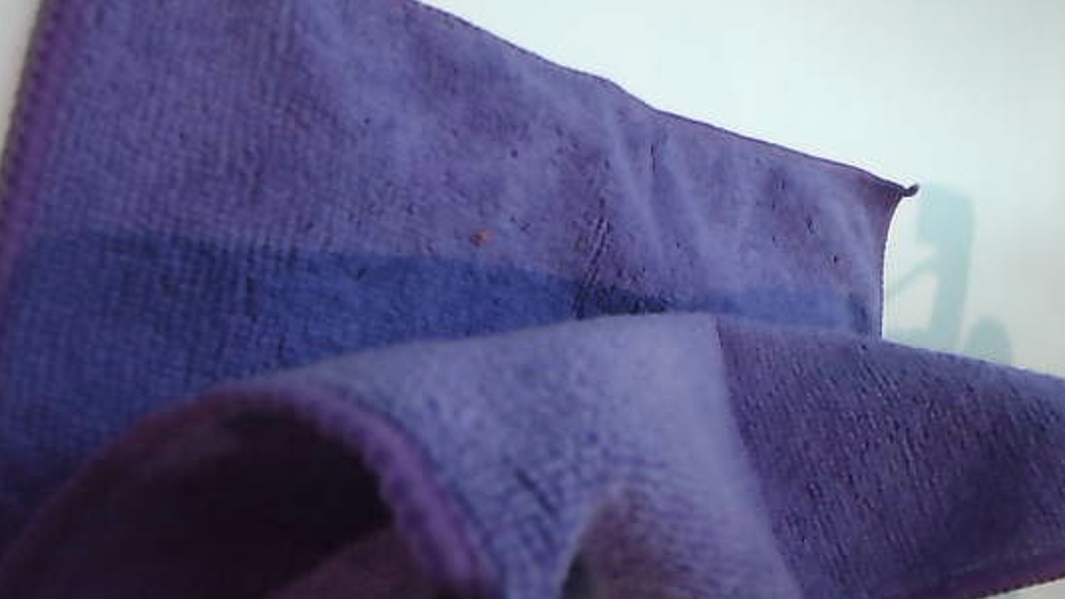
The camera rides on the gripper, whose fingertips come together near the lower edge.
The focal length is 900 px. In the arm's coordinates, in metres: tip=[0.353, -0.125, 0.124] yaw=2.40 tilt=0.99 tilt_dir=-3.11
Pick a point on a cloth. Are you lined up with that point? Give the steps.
Cloth: at (365, 319)
Where the gripper would land if it went straight down: (240, 501)
Gap right in the picture ~ 0.031 m
Gap up in the picture ~ 0.028 m
Picture right, in the arm's axes = (cos(yaw), sin(yaw)) = (cos(2.40), sin(2.40)) = (-0.737, 0.675)
Picture up, in the arm's axes = (-sin(yaw), cos(yaw)) = (-0.675, -0.737)
Move = gap right * picture right + gap up * picture up = 0.031 * (-0.737, 0.675) + 0.028 * (-0.675, -0.737) = (-0.042, 0.000) m
Target = tip + move = (0.353, -0.125) + (-0.042, 0.000) = (0.311, -0.125) m
Distance to move = sqrt((-0.042)**2 + 0.000**2) = 0.042 m
Lined up (within 0.02 m)? 0.042 >= 0.02, so no
